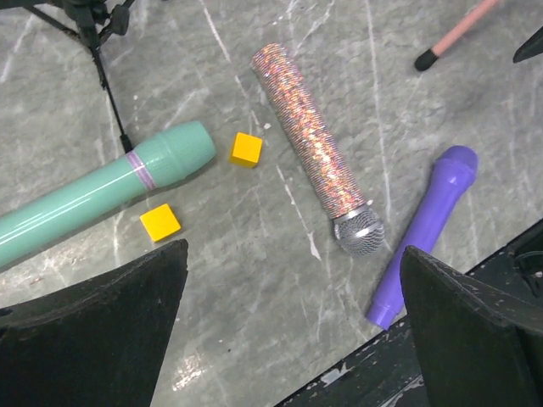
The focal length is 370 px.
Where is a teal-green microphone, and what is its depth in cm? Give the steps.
Location: (175, 153)
Opposite edges: (67, 185), (86, 223)
Apparent span = √((86 - 67)² + (223 - 185)²) = 42 px
Real span ≈ 3.4 cm
Distance = focal length · real span / apparent span = 370 · 3.4 / 42 = 30.0 cm
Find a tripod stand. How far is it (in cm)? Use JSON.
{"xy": [90, 17], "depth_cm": 26.0}
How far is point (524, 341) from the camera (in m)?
0.064
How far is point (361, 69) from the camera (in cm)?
44.1
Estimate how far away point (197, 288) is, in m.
0.339
